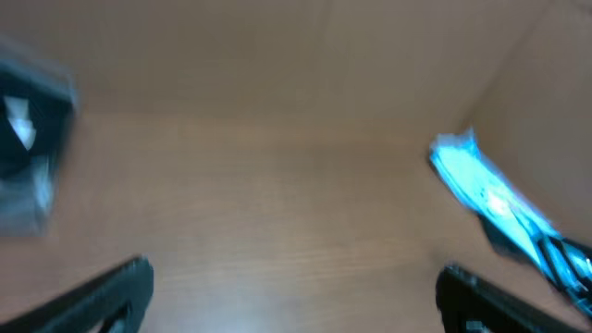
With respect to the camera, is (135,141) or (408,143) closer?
(135,141)

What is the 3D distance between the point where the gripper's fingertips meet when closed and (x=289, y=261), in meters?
0.375

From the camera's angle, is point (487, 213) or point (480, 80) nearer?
point (487, 213)

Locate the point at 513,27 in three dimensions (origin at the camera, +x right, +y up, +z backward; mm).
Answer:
(605, 391, -830)

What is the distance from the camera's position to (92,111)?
561mm

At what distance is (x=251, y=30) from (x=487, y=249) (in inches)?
26.10

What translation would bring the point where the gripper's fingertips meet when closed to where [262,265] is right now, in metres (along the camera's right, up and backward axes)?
(-0.050, -0.108, -0.338)

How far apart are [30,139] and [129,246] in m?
0.180

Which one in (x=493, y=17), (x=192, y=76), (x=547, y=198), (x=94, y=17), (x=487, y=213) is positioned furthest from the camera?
(x=547, y=198)

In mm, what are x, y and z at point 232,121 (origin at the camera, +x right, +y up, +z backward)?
(-148, 105, -688)

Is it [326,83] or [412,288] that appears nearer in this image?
[412,288]

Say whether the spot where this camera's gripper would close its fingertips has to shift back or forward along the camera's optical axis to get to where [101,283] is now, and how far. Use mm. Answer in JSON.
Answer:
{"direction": "back", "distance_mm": 23}

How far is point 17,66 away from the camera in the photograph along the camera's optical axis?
0.461 m

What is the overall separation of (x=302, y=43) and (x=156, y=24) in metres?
0.282

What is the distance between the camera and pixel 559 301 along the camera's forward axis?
0.583 metres

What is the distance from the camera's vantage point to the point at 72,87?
20.69 inches

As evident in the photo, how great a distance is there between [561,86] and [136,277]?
109.8 cm

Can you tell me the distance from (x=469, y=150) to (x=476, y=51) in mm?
296

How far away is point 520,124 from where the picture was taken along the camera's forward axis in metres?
0.918

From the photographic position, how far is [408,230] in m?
0.596

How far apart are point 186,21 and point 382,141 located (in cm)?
58.1

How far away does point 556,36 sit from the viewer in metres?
0.819

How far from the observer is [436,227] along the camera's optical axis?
2.092 ft

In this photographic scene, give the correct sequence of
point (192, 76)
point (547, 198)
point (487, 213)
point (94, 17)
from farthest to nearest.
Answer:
1. point (547, 198)
2. point (487, 213)
3. point (192, 76)
4. point (94, 17)

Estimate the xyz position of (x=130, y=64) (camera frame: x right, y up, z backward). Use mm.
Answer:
(-307, 190, -550)

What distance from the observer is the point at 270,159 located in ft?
2.062

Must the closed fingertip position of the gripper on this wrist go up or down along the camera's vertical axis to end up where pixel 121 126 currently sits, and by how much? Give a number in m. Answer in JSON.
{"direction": "up", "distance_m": 0.111}
